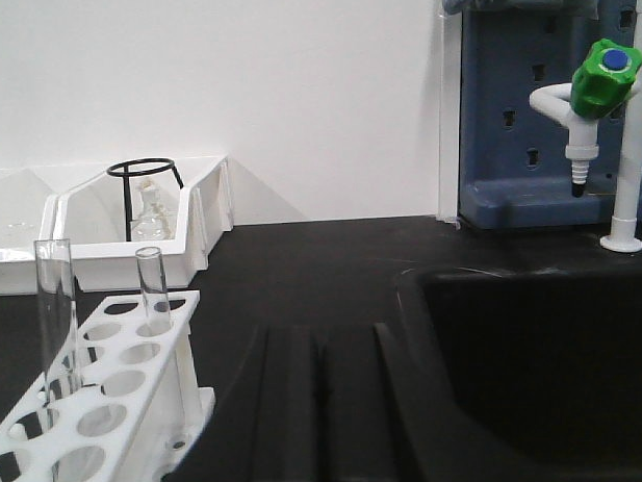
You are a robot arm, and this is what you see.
**I want to know how far the black sink basin at (537, 368) is from pixel (622, 210). Report lengths in cm. Use a full sentence.**
Pixel (622, 210) lies at a distance from the black sink basin at (537, 368) of about 20.4 cm.

**Seen from the camera, which is farther off, the rack at (111, 391) or the green-capped tap at (599, 79)? Use a full sentence.**
Comparing the green-capped tap at (599, 79) and the rack at (111, 391), the more distant object is the green-capped tap.

**What's the depth to pixel (10, 399)? Report lengths in cm. Tell me briefly.**
The photo places pixel (10, 399) at a depth of 43.2 cm.

**If I'm looking through this camera, how far away is the black sink basin at (537, 368)? Report lengths in cm. Use a full sentence.**
Relative to the camera, the black sink basin at (537, 368) sits at a depth of 60.4 cm.

**What's the as-the-crow-flies distance from the rack at (111, 391) to pixel (422, 180)? Report lengths in cm. Use a full sentence.**
A straight line from the rack at (111, 391) to pixel (422, 180) would be 57.4 cm long.

**Which object has the greater depth, the tall test tube at (57, 315) or pixel (363, 221)? Use a full sentence.**
Between the tall test tube at (57, 315) and pixel (363, 221), the one lying at greater depth is pixel (363, 221).

